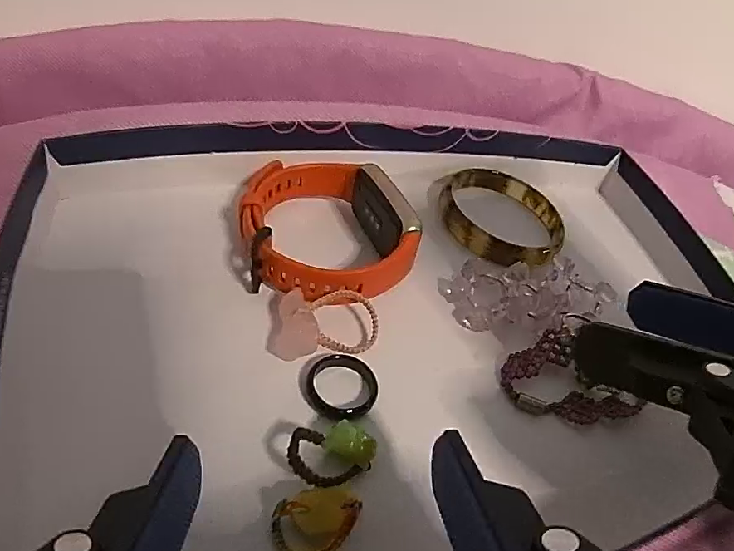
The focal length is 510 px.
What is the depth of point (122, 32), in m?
0.234
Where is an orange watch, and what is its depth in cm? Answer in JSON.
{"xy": [385, 214], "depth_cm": 18.4}
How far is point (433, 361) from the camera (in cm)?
16.7
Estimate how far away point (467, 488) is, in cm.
9.1
